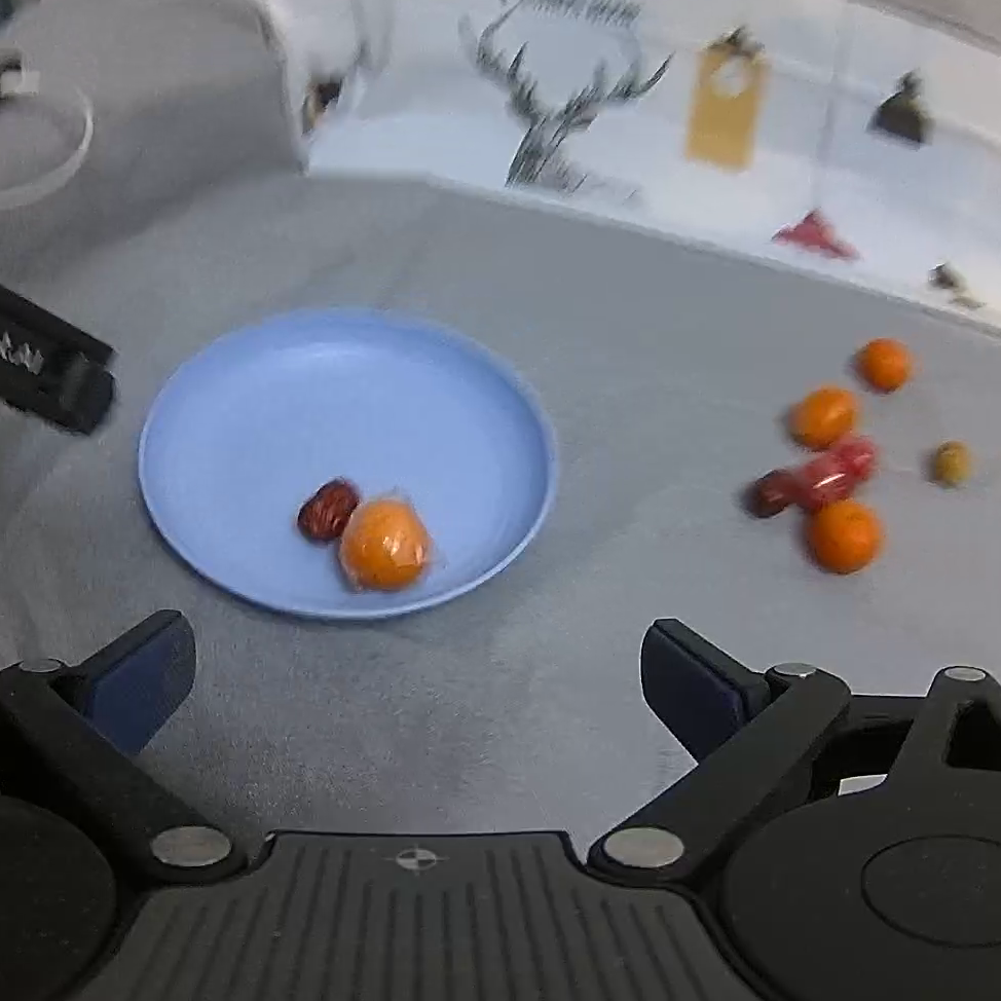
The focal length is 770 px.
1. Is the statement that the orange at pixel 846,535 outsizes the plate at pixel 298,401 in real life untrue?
yes
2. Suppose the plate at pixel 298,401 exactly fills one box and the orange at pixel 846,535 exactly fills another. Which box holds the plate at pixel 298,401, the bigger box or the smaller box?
the bigger box
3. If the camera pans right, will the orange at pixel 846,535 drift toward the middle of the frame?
yes
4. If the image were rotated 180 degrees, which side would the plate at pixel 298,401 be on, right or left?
right
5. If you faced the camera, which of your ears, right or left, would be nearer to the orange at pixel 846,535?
left
